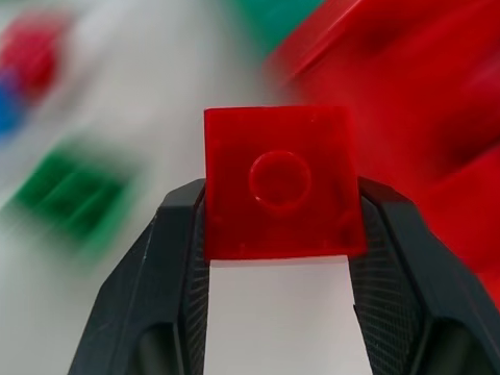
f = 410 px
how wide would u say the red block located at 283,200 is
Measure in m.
0.031 metres
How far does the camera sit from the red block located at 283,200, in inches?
Approximately 3.3 inches.
